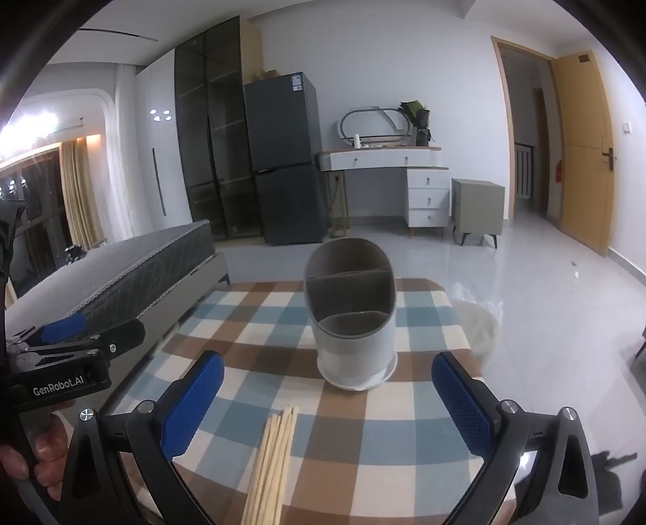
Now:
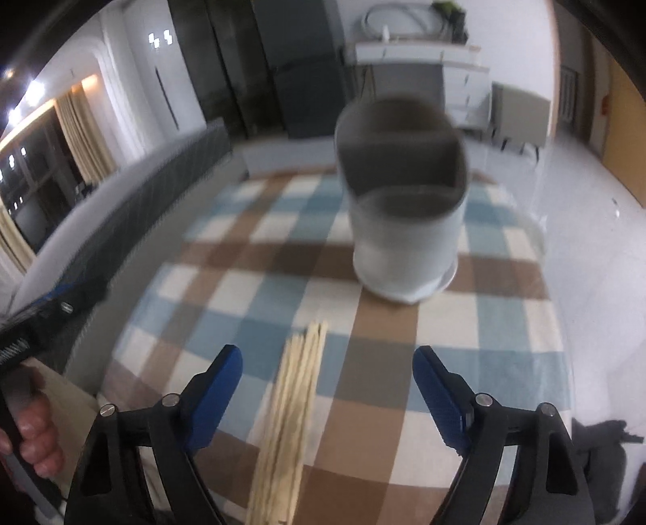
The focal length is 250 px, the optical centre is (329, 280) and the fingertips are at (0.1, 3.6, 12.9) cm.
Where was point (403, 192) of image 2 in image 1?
[350, 315]
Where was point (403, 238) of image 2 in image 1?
[351, 346]
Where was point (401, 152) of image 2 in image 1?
[350, 284]
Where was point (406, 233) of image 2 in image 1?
[352, 343]
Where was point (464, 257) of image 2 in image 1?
[405, 353]
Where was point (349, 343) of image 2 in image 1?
[315, 420]
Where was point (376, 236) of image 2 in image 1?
[331, 346]
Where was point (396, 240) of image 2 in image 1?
[345, 348]
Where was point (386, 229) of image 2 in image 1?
[338, 341]
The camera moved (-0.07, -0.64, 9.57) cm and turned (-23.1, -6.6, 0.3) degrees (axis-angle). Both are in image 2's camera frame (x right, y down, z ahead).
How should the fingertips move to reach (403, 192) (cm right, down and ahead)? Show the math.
Match in image 1: (350, 315)
Lens distortion: too large to triangulate
Depth by eye ~ 18.2 cm
Right of the camera ~ 5.8 cm
Down from the camera ~ -6.9 cm
Offset = (right, down, depth) - fingertips = (5.8, -6.9, 18.2) - (0.1, 3.6, 12.9) = (5.7, -10.5, 5.3) cm
Between the fingers? no
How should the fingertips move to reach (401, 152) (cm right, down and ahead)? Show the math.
Match in image 1: (350, 284)
Lens distortion: too large to triangulate
Depth by eye ~ 18.8 cm
Right of the camera ~ 6.3 cm
Down from the camera ~ -11.1 cm
Offset = (right, down, depth) - fingertips = (6.3, -11.1, 18.8) - (0.1, 3.6, 12.9) = (6.2, -14.7, 5.9) cm
Between the fingers? no
